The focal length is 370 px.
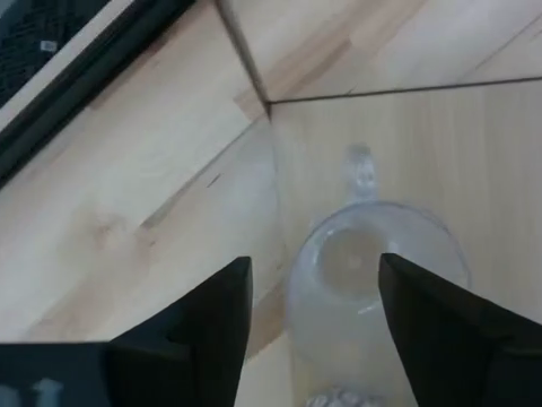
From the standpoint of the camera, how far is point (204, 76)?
0.271 meters

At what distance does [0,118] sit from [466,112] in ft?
1.066

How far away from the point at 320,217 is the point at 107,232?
0.166 metres

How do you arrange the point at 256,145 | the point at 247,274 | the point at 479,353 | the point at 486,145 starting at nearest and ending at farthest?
1. the point at 479,353
2. the point at 247,274
3. the point at 486,145
4. the point at 256,145

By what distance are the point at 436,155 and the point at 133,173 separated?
211mm

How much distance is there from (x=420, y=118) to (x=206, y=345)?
0.197 metres

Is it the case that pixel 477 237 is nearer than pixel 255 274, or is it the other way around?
pixel 477 237

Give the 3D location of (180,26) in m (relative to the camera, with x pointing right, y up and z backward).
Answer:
(-0.067, 0.131, -0.272)

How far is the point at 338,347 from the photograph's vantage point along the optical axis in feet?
0.728

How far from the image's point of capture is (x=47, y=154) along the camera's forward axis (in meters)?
0.284

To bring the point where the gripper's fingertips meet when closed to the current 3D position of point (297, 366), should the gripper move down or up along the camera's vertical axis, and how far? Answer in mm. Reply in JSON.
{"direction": "down", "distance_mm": 81}

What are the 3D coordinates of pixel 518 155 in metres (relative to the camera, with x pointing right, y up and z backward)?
(0.146, 0.028, -0.211)

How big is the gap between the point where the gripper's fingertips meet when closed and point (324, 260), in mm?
116

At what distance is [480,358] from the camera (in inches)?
2.33

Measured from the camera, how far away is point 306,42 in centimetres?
26.4

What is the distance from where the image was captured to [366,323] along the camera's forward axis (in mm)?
220

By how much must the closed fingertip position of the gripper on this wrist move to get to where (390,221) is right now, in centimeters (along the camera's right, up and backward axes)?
(5.9, 1.0, -10.9)

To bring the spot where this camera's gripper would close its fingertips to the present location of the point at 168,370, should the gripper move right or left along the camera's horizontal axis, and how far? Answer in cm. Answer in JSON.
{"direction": "left", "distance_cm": 2.6}

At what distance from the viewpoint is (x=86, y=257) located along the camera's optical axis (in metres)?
0.283

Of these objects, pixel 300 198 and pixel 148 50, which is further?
pixel 148 50

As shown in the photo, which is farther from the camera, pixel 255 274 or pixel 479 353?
pixel 255 274

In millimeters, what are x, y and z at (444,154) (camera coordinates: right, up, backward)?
(103, 29, -215)

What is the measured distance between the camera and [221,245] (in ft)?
0.893

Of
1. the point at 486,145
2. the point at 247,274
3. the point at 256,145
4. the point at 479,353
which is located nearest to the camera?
the point at 479,353

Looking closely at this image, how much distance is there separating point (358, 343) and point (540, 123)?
16.9cm

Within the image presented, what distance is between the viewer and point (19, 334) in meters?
0.290

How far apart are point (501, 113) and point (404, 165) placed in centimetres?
6.4
